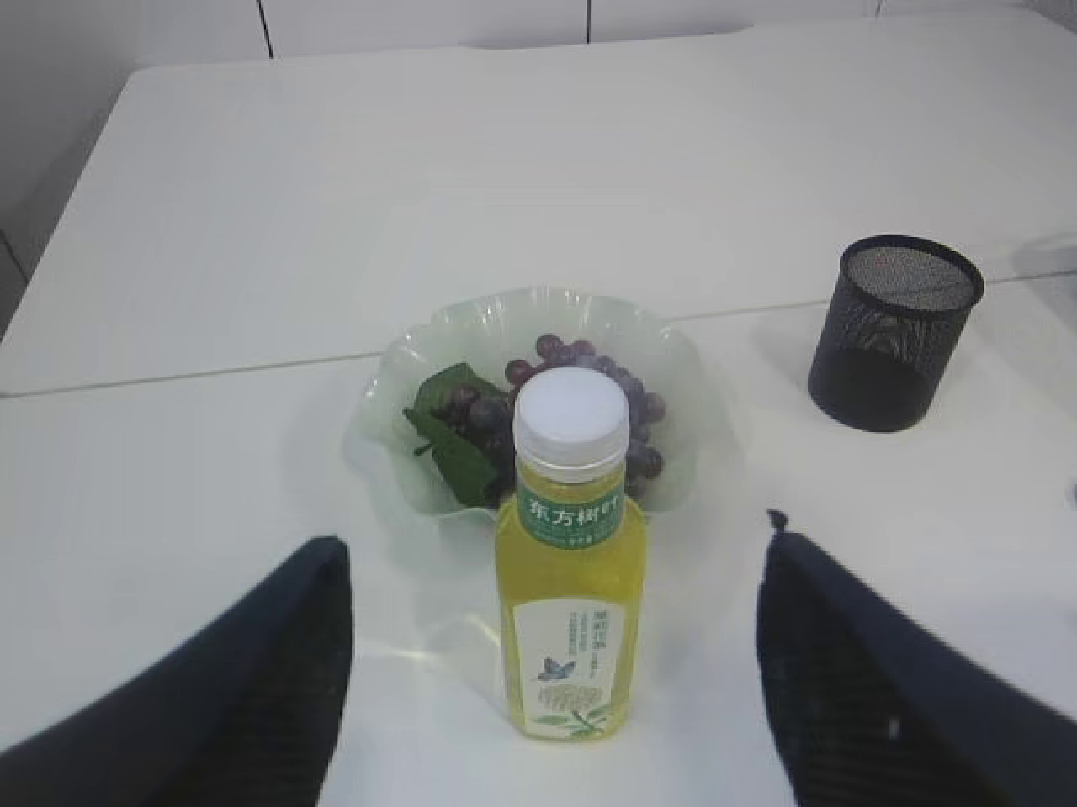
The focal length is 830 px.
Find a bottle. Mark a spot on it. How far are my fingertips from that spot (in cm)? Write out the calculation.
Where the fingertips would meet: at (554, 593), depth ≈ 12.0 cm
Bottle: at (569, 528), depth ≈ 29.8 cm
Forward = object depth - fingertip depth = 29.8 - 12.0 = 17.8 cm
Right of the fingertips ≈ 0.9 cm
Down from the fingertips ≈ 2.3 cm
Total distance = sqrt(forward^2 + right^2 + down^2) = sqrt(17.8^2 + 0.9^2 + 2.3^2) = 18.0 cm
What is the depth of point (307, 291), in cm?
67.3
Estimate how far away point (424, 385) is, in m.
0.50
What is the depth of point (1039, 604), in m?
0.45
